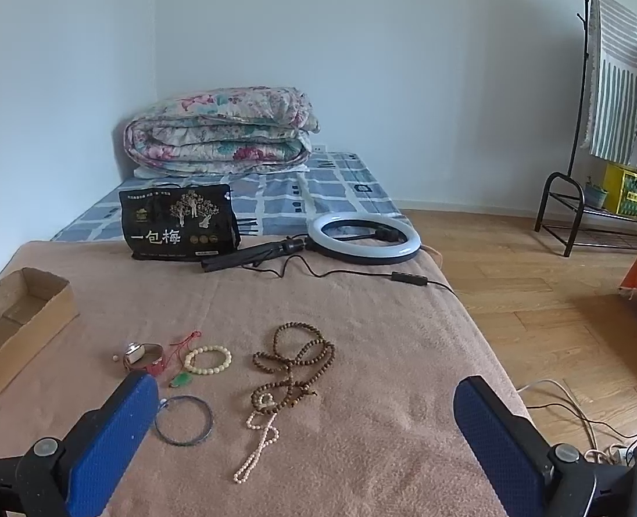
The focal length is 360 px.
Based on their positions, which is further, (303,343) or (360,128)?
(360,128)

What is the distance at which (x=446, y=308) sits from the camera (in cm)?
59.5

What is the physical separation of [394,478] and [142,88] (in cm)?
173.1

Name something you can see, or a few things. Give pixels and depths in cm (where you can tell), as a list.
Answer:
- red-strapped watch (146, 358): 44.6 cm
- cream bead bracelet (208, 359)
- grey bangle (184, 420)
- brown bead necklace (294, 371)
- black snack bag (179, 223): 66.0 cm
- folded floral quilt (219, 133): 125.5 cm

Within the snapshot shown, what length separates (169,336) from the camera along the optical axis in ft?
1.609

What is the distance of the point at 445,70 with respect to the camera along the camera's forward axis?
1628mm

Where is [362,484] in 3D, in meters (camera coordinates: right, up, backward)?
(0.047, -0.226, -0.307)

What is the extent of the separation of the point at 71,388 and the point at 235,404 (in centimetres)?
23.3

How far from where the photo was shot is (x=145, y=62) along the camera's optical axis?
4.442 ft

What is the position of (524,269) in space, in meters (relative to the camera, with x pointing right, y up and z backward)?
(0.928, -0.042, -1.419)

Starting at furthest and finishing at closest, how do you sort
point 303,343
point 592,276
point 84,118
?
point 592,276
point 84,118
point 303,343

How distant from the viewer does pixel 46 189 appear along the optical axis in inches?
30.90

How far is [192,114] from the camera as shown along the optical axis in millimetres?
1178

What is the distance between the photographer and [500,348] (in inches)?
38.44

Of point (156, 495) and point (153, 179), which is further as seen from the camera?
point (153, 179)

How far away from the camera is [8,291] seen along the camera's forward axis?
0.483 meters

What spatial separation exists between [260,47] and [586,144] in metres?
1.742

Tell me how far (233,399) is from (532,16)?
234.4 cm
